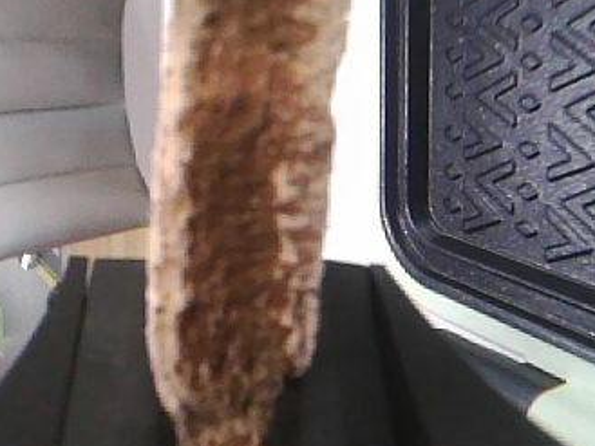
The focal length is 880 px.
how far is it point (15, 120) to point (67, 163)
I need it in m. Number only.
0.11
how far is it point (55, 141) to point (127, 269)
I need it in m. Number only.
1.39
how far is it point (518, 351) to point (100, 105)
I need it in m. Number only.
1.29
What is the distance between the camera and point (127, 269) (m)? Number only.
0.11
From this vantage point, how far off is point (67, 163) (m)? Number only.
1.44
